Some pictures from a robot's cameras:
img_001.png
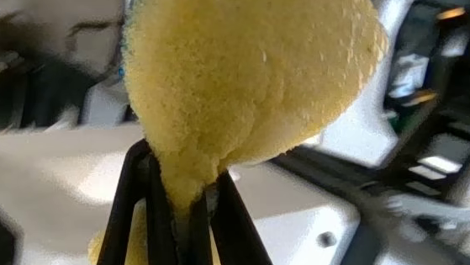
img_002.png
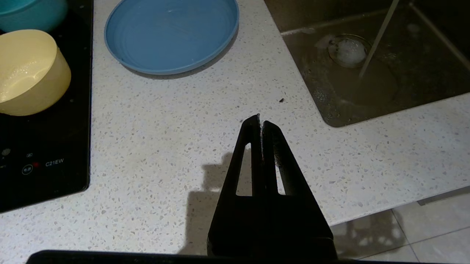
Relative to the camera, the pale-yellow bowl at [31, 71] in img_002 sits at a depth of 34.0 cm.
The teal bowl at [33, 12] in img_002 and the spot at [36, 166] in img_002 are 22.6 cm apart.
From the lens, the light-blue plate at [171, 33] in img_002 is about 37.1 cm away.
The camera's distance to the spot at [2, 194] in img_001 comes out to 25.8 cm.
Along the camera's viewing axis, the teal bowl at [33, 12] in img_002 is 33.8 cm out.
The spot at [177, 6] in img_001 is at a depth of 10.1 cm.
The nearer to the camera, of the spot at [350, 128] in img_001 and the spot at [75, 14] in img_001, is the spot at [350, 128] in img_001.
